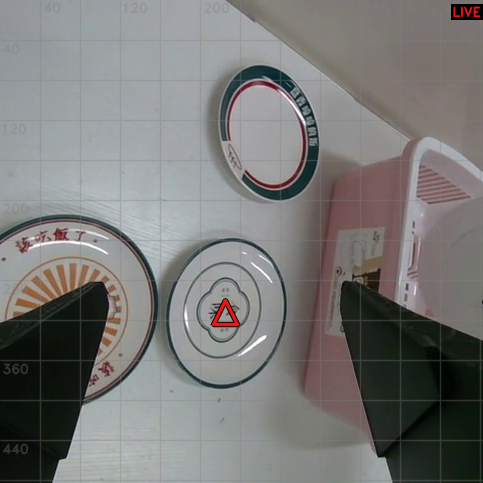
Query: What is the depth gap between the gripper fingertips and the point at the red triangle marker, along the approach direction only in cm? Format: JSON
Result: {"value_cm": 16.2}
